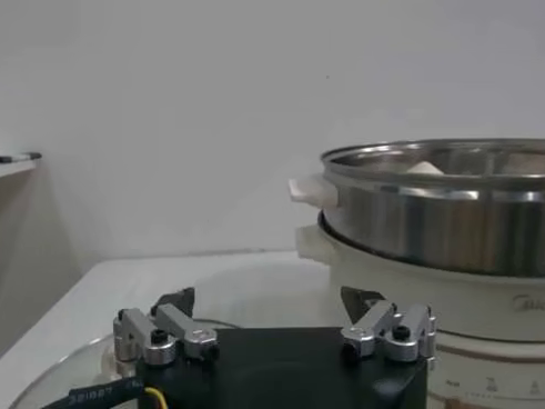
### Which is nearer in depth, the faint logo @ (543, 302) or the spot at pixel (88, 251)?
The faint logo @ (543, 302) is nearer the lens.

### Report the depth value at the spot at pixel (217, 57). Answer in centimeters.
64 centimeters, roughly.

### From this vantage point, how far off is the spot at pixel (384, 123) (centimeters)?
About 69 centimeters.

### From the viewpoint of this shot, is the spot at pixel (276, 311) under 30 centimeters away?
Nope

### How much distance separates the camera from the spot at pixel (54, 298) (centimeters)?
About 74 centimeters from the camera.

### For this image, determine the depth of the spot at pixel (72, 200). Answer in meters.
I'd estimate 0.69 meters.

